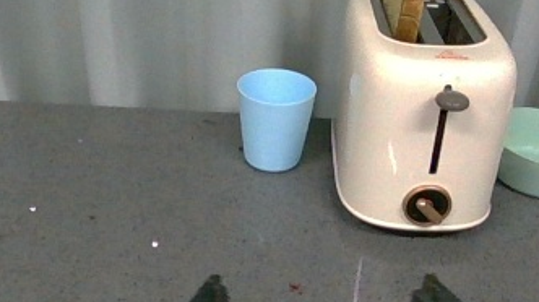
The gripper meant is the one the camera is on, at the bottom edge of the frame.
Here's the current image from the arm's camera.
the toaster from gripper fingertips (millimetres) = 422
